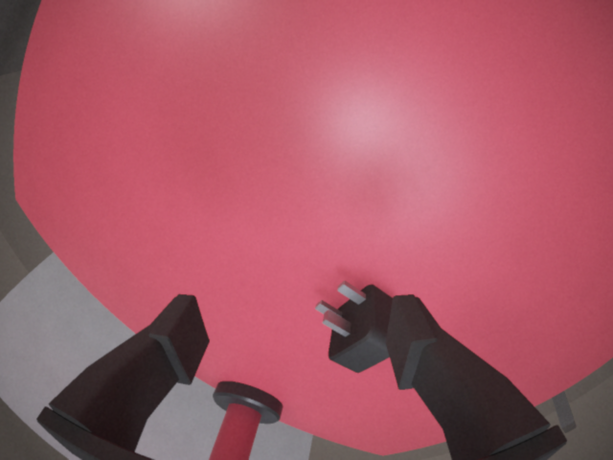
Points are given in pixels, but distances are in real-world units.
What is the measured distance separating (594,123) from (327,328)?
22.7 centimetres

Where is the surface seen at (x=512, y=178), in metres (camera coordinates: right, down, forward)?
(0.108, -0.027, 0.110)

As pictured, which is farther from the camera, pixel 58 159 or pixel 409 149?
pixel 58 159

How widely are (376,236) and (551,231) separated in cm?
11.5

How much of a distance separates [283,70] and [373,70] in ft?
0.134

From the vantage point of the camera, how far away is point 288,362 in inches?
8.89

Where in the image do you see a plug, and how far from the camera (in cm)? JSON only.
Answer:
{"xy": [359, 328], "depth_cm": 13.6}

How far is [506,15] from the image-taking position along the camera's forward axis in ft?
0.232

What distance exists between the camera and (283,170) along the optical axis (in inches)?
5.32

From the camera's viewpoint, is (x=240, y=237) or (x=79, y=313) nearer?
(x=240, y=237)

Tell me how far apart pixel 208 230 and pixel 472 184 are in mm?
157

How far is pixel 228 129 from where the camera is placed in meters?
0.129

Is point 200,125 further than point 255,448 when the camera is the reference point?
No

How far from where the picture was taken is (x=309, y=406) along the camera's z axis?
0.902 ft

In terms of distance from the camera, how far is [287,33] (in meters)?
0.100

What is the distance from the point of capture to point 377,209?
13.6 centimetres

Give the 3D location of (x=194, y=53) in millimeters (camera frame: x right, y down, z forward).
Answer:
(-60, -91, 110)

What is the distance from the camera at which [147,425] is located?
0.357 m
